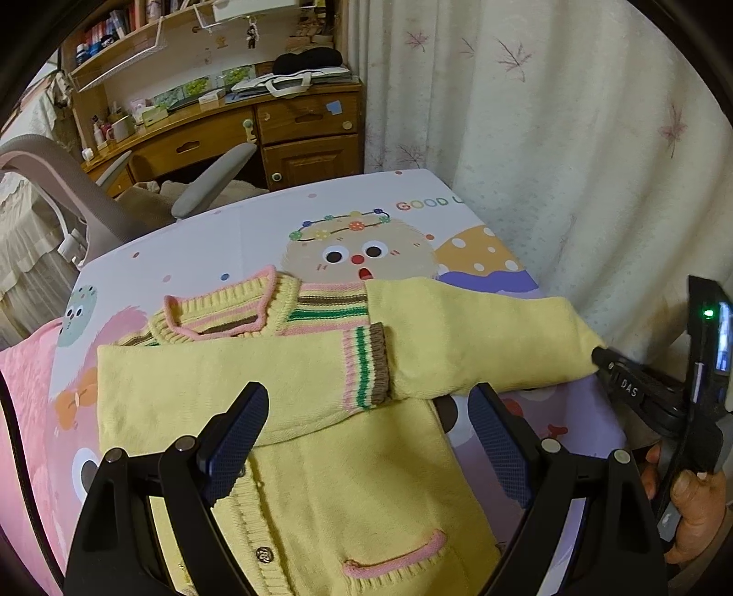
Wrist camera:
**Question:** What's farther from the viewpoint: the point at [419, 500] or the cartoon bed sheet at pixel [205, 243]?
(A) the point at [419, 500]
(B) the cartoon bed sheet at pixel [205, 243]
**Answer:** (B) the cartoon bed sheet at pixel [205, 243]

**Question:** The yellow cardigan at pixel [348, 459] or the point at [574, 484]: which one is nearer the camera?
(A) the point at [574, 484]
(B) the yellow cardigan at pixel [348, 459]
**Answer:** (A) the point at [574, 484]

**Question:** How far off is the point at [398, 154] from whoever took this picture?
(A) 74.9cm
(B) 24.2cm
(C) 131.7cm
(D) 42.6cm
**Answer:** (A) 74.9cm

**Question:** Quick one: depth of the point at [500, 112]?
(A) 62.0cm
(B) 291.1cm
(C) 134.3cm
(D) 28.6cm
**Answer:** (D) 28.6cm

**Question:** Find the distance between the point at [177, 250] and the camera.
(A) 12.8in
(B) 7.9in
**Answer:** (A) 12.8in

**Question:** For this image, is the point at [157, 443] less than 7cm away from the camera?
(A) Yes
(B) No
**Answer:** (B) No

